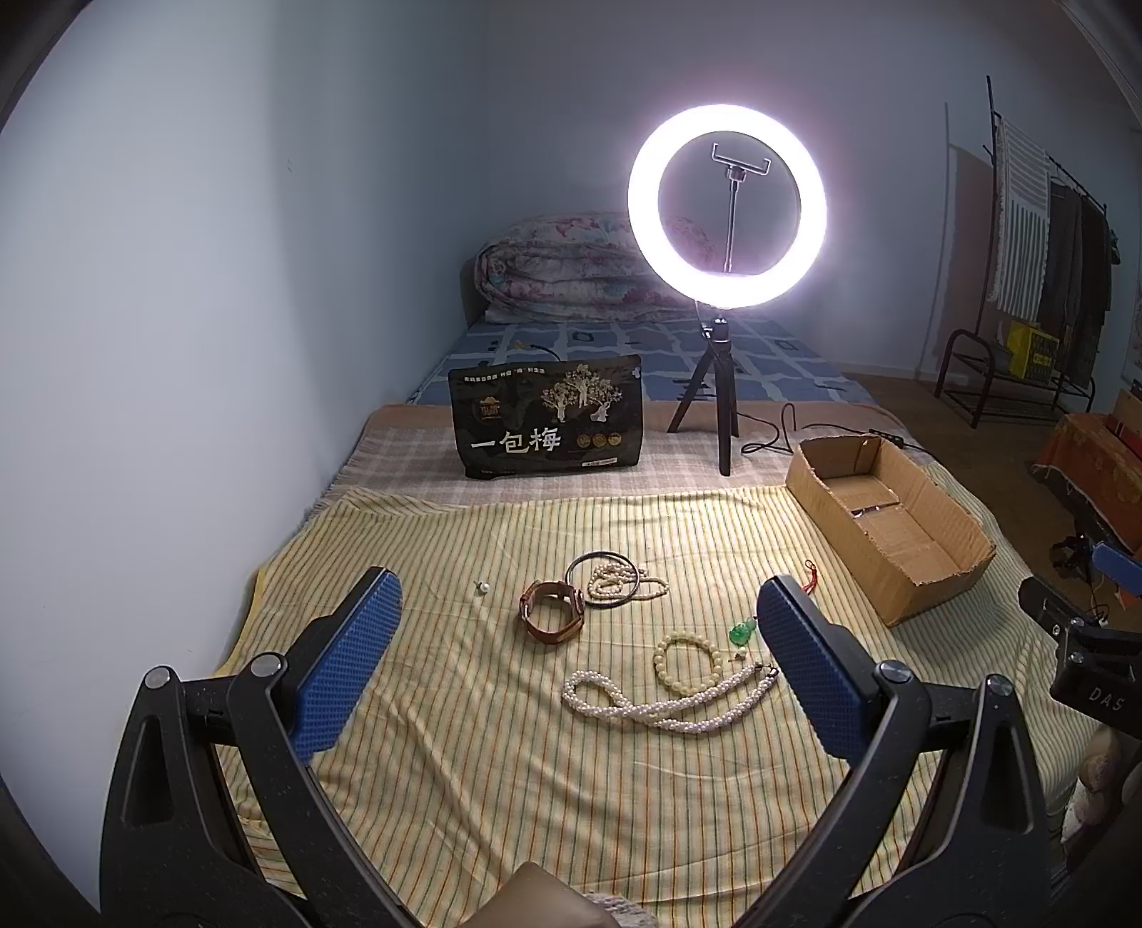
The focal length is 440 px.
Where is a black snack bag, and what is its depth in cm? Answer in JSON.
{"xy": [529, 417], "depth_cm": 54.4}
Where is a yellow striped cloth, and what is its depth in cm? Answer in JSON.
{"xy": [462, 772], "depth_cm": 24.8}
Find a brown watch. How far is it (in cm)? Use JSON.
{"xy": [561, 591], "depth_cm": 39.2}
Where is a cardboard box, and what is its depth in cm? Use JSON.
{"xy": [913, 549], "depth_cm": 40.1}
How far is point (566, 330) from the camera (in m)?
1.19
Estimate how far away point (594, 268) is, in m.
1.21
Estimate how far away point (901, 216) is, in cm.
142.9
